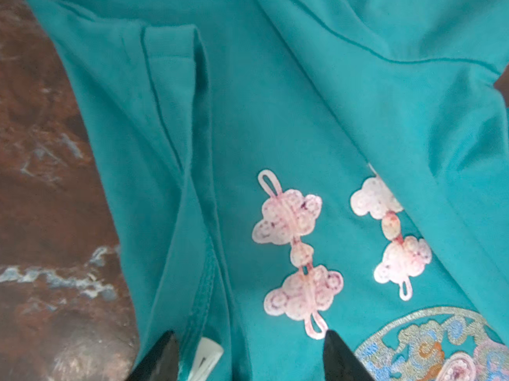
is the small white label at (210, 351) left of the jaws yes
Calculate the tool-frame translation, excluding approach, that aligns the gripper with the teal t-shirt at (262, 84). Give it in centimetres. 0.7 centimetres to the right and 7.8 centimetres up
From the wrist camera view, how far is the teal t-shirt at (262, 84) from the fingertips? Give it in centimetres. 9.4 centimetres
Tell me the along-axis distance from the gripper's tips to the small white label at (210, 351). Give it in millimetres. 5 millimetres
